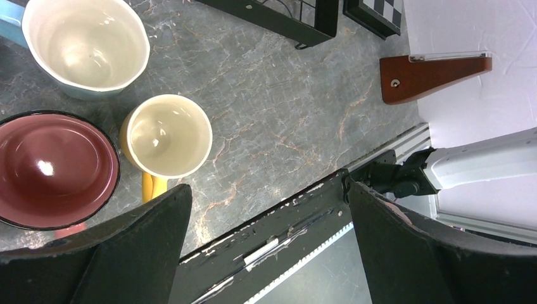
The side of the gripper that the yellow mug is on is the left.
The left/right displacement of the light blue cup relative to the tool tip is 8 inches left.
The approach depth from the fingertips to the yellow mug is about 6 inches.
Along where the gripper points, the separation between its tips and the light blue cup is 8 inches.
